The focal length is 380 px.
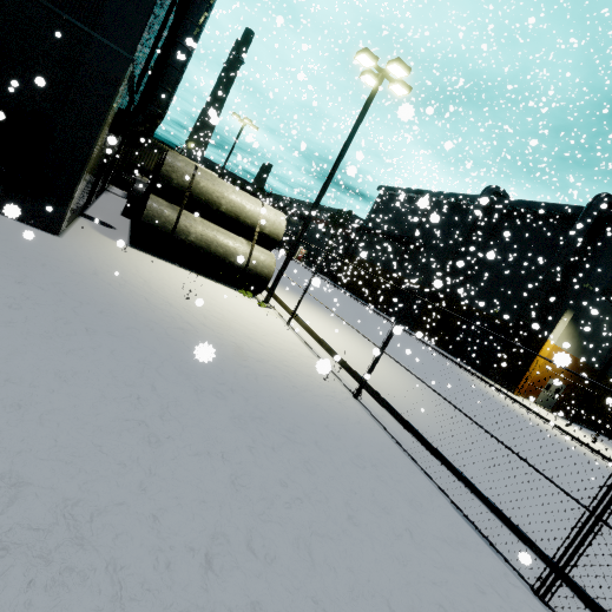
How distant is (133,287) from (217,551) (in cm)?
717

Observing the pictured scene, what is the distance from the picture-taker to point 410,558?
4.93 meters

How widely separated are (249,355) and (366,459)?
11.3ft

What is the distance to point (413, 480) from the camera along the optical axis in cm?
711

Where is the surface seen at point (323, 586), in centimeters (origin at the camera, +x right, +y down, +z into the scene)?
(15, 270, 378)

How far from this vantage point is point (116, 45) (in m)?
8.89

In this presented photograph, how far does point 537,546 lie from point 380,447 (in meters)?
2.91

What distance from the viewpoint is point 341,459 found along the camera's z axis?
6416 mm

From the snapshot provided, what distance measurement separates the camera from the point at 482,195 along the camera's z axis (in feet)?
125

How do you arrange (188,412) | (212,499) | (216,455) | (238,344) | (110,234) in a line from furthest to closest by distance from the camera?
(110,234) → (238,344) → (188,412) → (216,455) → (212,499)

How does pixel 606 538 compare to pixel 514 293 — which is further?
pixel 514 293

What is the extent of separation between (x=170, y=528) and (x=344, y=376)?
8317mm

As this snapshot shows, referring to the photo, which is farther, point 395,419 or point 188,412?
point 395,419

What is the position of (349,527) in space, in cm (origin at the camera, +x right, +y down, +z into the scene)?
(52, 274, 485)

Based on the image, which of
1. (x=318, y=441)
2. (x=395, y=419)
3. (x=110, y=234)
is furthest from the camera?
(x=110, y=234)

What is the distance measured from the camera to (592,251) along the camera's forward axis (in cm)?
3005

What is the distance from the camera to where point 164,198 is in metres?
14.0

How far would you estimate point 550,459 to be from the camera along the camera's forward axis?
1586cm

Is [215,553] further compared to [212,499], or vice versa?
[212,499]

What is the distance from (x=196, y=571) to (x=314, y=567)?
1.30 meters

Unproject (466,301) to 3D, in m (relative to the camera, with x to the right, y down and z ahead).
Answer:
(14.24, -0.48, 34.94)

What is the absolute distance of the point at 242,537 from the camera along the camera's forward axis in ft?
12.4

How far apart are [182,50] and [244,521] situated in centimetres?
1518
